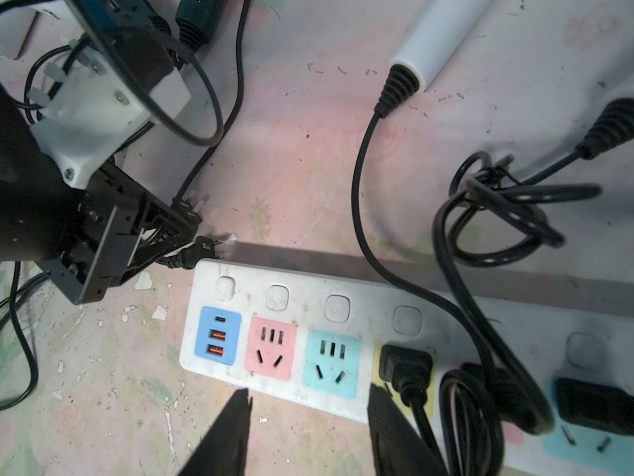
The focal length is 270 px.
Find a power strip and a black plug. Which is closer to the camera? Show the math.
Power strip: at (315, 326), depth: about 17.3 cm
Black plug: at (199, 250), depth: about 22.2 cm
Compare the depths: 17.3 < 22.2
Answer: power strip
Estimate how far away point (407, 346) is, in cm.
15.6
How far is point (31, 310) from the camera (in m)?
0.297
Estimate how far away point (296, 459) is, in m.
0.192
